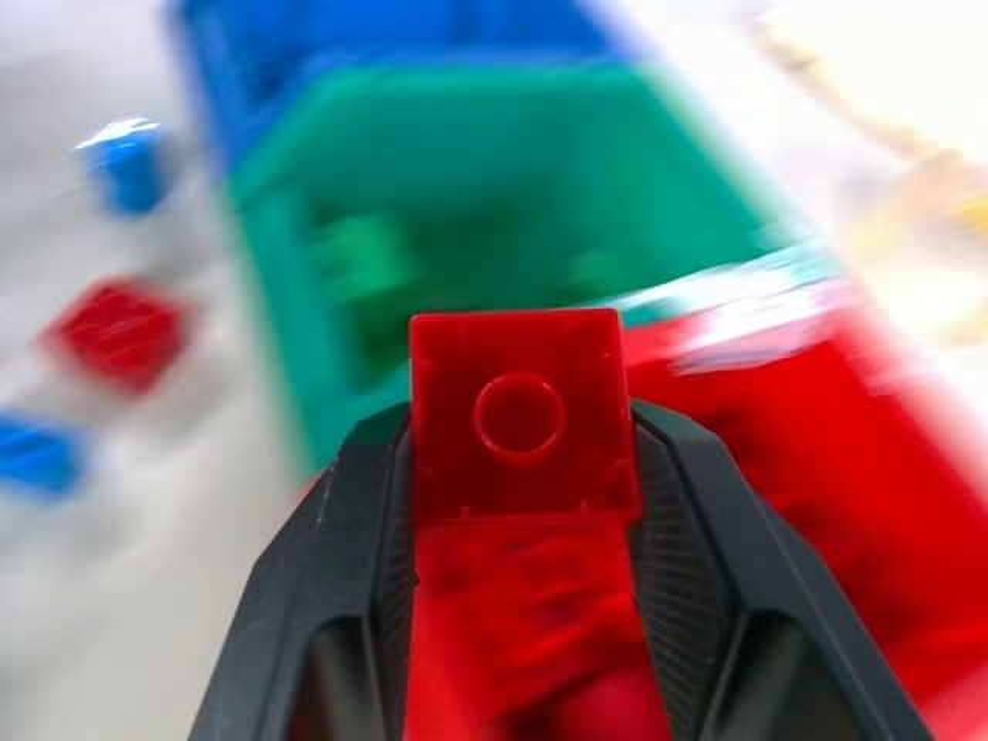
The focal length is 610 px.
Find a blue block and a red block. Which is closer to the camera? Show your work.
Blue block: pixel (39, 451), depth ≈ 18.0 cm
Red block: pixel (121, 332), depth ≈ 20.7 cm
Comparison: 18.0 < 20.7
Closer: blue block
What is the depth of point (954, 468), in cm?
18.8
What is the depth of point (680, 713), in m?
0.070
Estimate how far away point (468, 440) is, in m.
0.086
